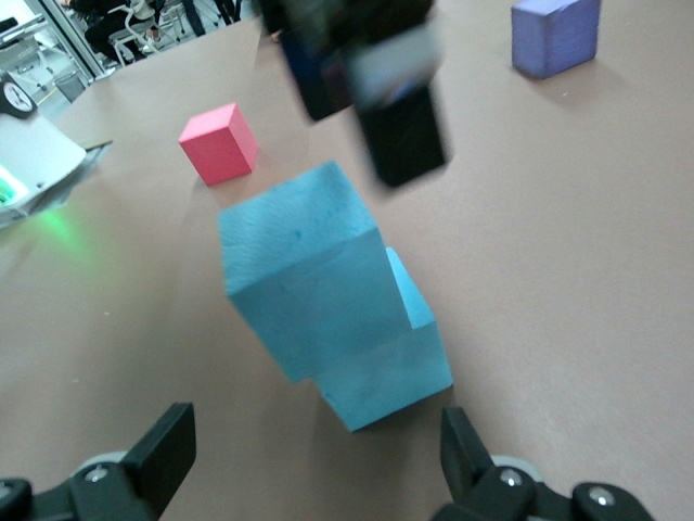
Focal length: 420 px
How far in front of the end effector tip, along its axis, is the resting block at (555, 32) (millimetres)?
Approx. 261 mm.
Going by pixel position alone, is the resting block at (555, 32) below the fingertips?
No.
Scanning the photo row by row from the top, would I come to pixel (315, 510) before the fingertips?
No.
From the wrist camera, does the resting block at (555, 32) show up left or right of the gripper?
I'd say right.
